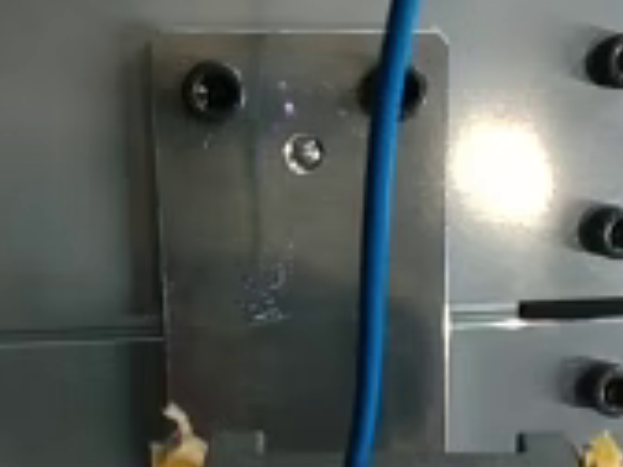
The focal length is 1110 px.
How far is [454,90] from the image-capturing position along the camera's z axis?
0.197 meters

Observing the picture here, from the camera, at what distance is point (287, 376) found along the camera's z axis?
194mm

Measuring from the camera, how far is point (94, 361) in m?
0.194

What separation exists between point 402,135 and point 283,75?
0.87 inches

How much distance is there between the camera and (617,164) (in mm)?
203

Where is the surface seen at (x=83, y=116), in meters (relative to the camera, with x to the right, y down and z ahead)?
(-0.038, -0.019, 0.189)

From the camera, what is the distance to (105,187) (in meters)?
0.191

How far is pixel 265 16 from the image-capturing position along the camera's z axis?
191 mm

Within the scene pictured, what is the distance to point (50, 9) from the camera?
0.613 ft

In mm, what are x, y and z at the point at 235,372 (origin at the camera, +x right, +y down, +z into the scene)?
(-13, 24, 193)

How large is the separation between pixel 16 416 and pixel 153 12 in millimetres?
72

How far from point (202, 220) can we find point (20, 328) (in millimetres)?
36

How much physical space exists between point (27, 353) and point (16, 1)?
5.8 cm

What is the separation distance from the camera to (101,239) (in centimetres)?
19.2

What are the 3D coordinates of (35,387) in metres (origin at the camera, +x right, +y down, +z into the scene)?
(-0.047, 0.026, 0.193)

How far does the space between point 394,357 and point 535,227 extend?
0.035 meters

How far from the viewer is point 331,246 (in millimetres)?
192

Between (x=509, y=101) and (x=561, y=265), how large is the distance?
0.103 feet
